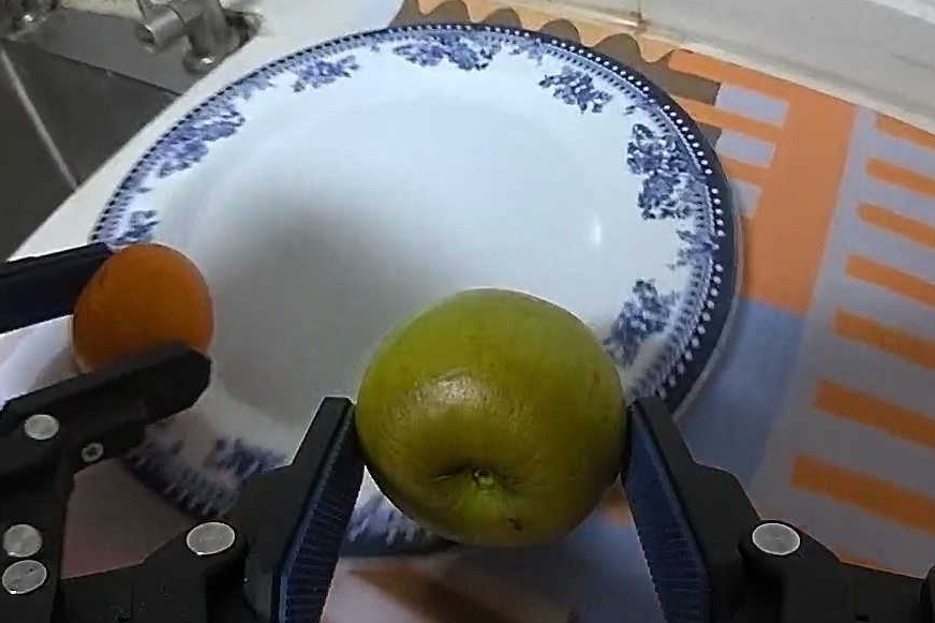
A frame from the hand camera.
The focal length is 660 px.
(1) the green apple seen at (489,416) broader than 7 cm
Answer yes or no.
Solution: no
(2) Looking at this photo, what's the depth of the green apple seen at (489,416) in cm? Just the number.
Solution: 10.1
